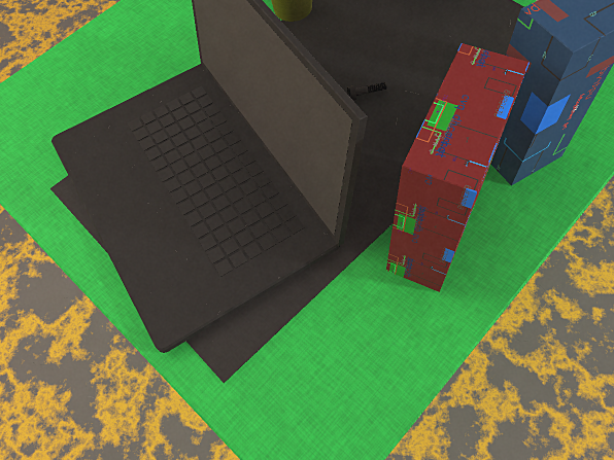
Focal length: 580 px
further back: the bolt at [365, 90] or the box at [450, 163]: bolt
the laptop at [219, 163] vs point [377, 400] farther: laptop at [219, 163]
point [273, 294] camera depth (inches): 26
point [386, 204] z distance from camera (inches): 27
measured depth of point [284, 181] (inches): 28
